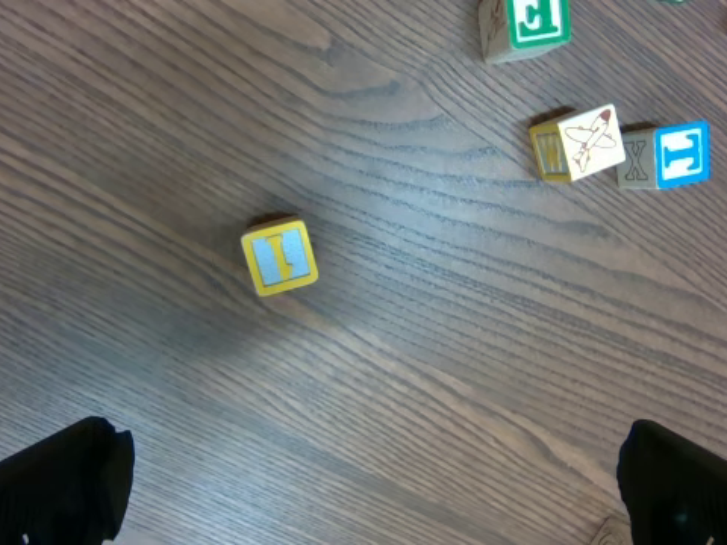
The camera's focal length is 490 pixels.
Along the viewing direction, how far away is the surface at (164, 315)?
[A] 25 centimetres
[B] 18 centimetres

A

The surface at (624, 385) — depth?
[A] 54 centimetres
[B] 30 centimetres

B

Quick one: depth of the surface at (287, 309)?
[A] 26 centimetres
[B] 86 centimetres
[C] 14 centimetres
[D] 48 centimetres

A

